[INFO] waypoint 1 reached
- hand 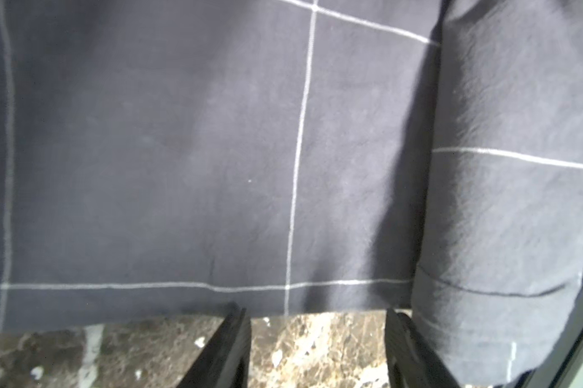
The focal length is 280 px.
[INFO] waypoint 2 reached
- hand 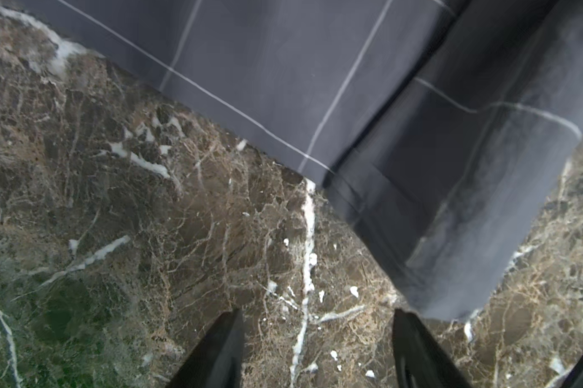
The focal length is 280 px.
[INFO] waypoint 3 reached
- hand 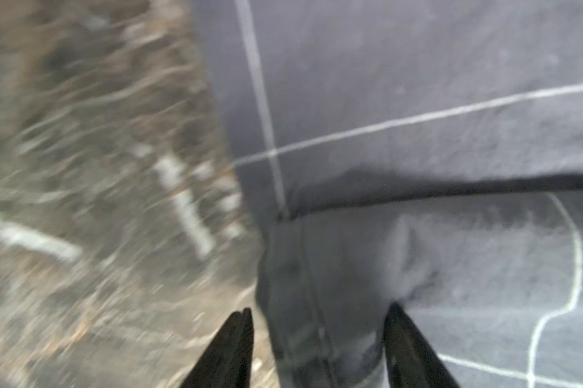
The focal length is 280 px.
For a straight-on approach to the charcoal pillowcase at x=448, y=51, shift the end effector 3.1 centimetres to the right and 8.0 centimetres up.
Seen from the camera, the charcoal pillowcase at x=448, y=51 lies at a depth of 7.1 centimetres.
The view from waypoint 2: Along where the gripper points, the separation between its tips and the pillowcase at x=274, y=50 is 9.2 centimetres.
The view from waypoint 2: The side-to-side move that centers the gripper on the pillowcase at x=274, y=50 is 2.5 centimetres to the left.
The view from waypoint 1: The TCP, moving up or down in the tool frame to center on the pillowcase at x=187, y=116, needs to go 6.1 centimetres up.
